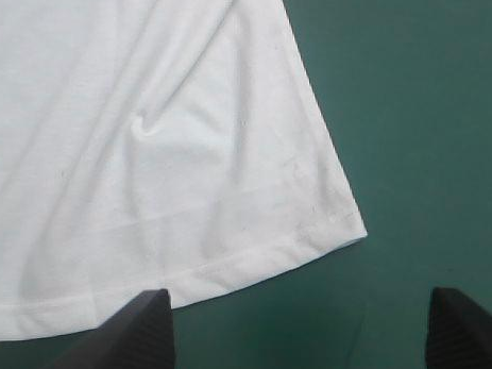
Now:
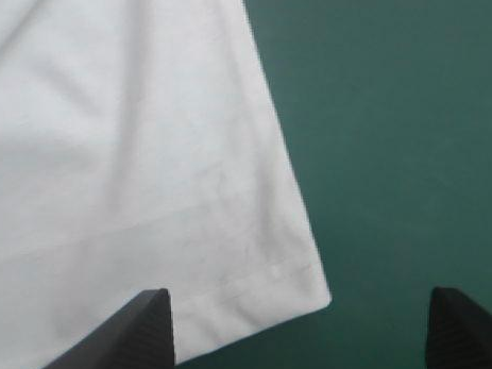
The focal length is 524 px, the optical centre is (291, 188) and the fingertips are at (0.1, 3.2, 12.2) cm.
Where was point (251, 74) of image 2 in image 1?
[310, 105]
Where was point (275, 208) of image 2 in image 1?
[329, 182]
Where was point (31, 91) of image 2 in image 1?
[186, 120]
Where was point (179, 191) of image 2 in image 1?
[270, 175]
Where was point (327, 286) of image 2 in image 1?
[364, 225]
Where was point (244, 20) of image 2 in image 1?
[304, 75]
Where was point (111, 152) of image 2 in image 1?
[230, 153]
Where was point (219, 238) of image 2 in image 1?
[296, 202]
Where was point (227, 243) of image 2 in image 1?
[300, 205]
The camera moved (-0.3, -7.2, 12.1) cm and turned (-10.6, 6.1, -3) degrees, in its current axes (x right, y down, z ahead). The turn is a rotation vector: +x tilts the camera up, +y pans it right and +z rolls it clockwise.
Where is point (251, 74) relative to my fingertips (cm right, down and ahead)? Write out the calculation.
Same point in image 1: (310, 105)
Lens distortion: small
Corrected for the turn = (310, 105) rotated by (10.6, -6.1, 3) degrees = (261, 1)
Disparity in y = 1 - 74 = -73 px
Pixels from centre = 1 - 188 = -187 px
Depth = (focal length · move down - pixels from centre · move ahead) / disparity = (524 · (-7.2) - (-187) · 12.1) / (-73) = (-3772.8 - (-2262.7)) / (-73) = -1510.1 / (-73) = 20.7 cm
Right of the camera = (x - centre x) · depth / focal length = (251 - 291) · 20.7 / 524 = -1.6 cm
Down from the camera = (y - centre y) · depth / focal length = (74 - 188) · 20.7 / 524 = -4.5 cm
Offset = (right, down, depth) - fingertips = (-1.6, -4.5, 20.7) - (0.1, 3.2, 12.2) = (-1.7, -7.7, 8.5) cm
Between the fingers? no
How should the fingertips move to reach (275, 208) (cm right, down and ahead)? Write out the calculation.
Same point in image 1: (329, 182)
Lens distortion: small
Corrected for the turn = (329, 182) rotated by (10.6, -6.1, 3) degrees = (276, 84)
Disparity in y = 84 - 208 = -124 px
Pixels from centre = 84 - 188 = -104 px
Depth = (focal length · move down - pixels from centre · move ahead) / disparity = (524 · (-7.2) - (-104) · 12.1) / (-124) = (-3772.8 - (-1258.4)) / (-124) = -2514.4 / (-124) = 20.3 cm
Right of the camera = (x - centre x) · depth / focal length = (275 - 291) · 20.3 / 524 = -0.6 cm
Down from the camera = (y - centre y) · depth / focal length = (208 - 188) · 20.3 / 524 = 0.8 cm
Offset = (right, down, depth) - fingertips = (-0.6, 0.8, 20.3) - (0.1, 3.2, 12.2) = (-0.7, -2.4, 8.1) cm
Between the fingers? no
